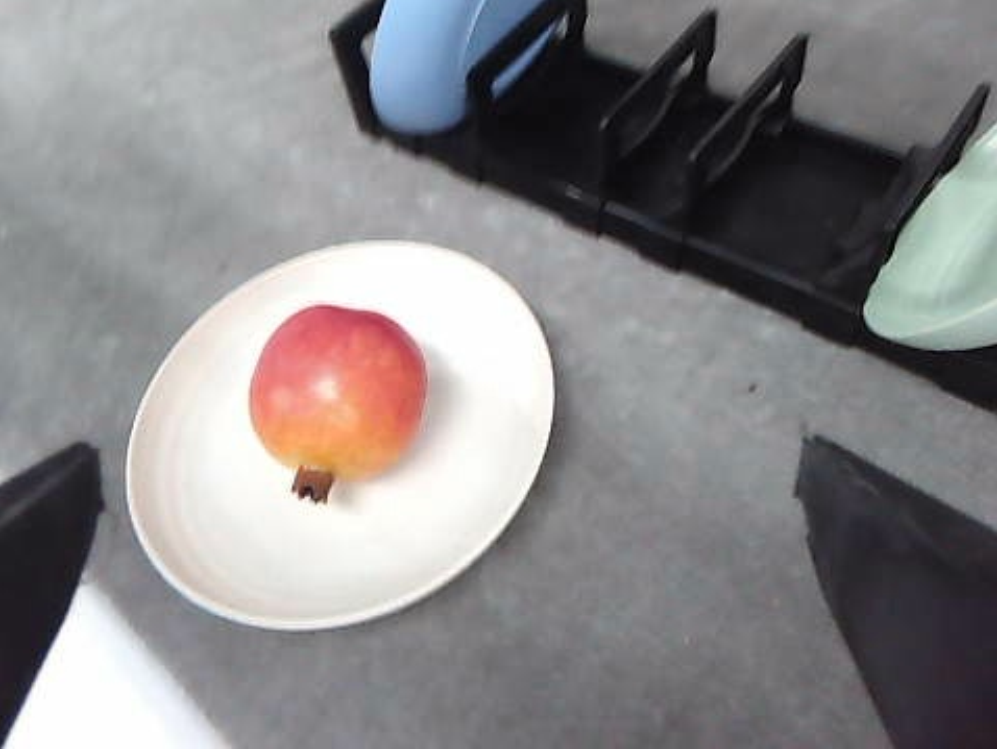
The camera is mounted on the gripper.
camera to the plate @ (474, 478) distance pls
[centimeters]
42.3 cm
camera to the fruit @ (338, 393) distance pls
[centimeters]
39.1 cm
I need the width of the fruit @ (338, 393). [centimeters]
8.0 cm
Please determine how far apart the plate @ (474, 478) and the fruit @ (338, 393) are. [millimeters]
78 mm
